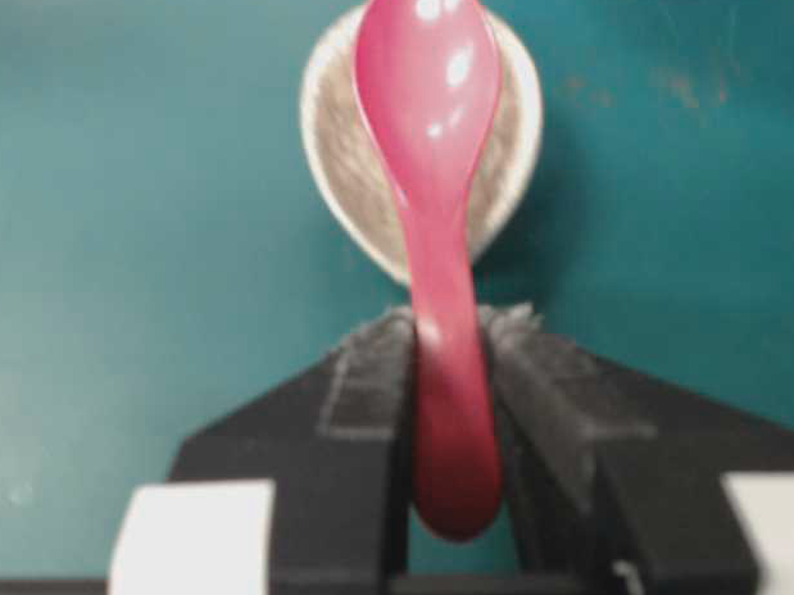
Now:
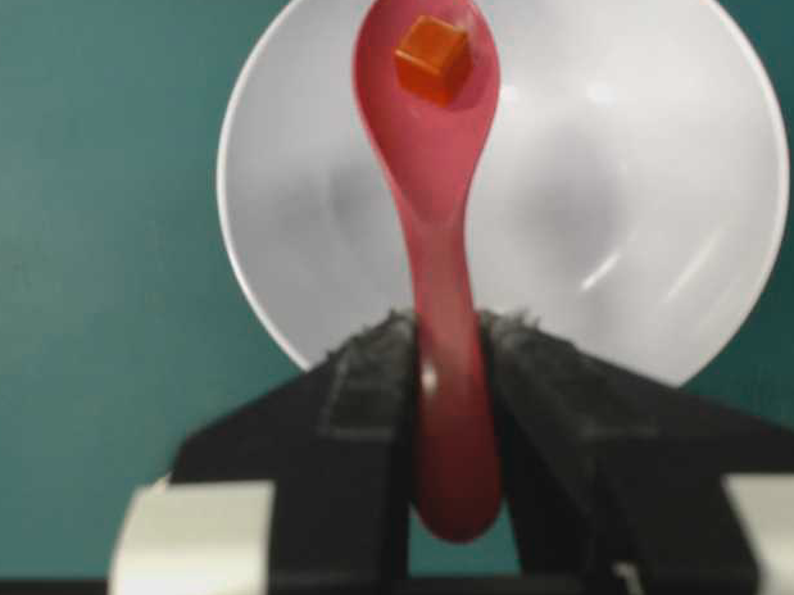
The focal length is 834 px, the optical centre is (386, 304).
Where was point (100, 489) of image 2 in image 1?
[266, 88]
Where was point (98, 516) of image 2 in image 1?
[262, 109]
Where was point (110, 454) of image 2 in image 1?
[279, 62]
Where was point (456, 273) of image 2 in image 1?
moved
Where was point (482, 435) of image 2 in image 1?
moved
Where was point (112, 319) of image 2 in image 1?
out of view
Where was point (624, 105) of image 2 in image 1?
out of view
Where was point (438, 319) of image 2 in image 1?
moved
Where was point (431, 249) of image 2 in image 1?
moved
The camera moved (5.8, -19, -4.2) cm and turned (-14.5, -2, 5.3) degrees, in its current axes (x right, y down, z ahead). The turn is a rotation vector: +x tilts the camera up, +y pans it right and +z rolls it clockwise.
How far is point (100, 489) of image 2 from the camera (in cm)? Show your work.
In image 1: (266, 88)
Lens distortion: small
With the camera's turn undone = (266, 88) rotated by (14.5, 2, -5.3) degrees = (253, -144)
Parallax in y = -144 - 489 = -633 px
Pixels from centre = -144 - 304 = -448 px
Depth = (focal length * move down - pixels from centre * move ahead) / parallax = (834 * (-19) - (-448) * (-4.2)) / (-633) = (-15846 - 1881.6) / (-633) = -17727.6 / (-633) = 28.0 cm
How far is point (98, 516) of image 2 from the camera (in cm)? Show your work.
In image 1: (262, 109)
Lens distortion: small
With the camera's turn undone = (262, 109) rotated by (14.5, 2, -5.3) degrees = (252, -118)
Parallax in y = -118 - 516 = -634 px
Pixels from centre = -118 - 304 = -422 px
Depth = (focal length * move down - pixels from centre * move ahead) / parallax = (834 * (-19) - (-422) * (-4.2)) / (-634) = (-15846 - 1772.4) / (-634) = -17618.4 / (-634) = 27.8 cm
